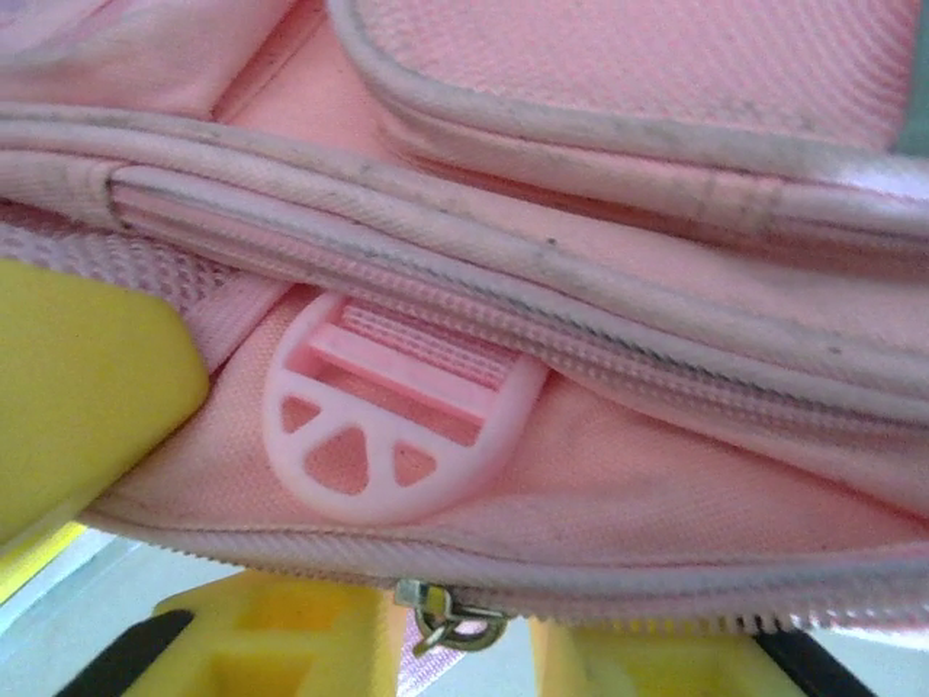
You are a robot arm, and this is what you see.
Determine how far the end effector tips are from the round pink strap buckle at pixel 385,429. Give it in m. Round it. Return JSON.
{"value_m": 0.03}

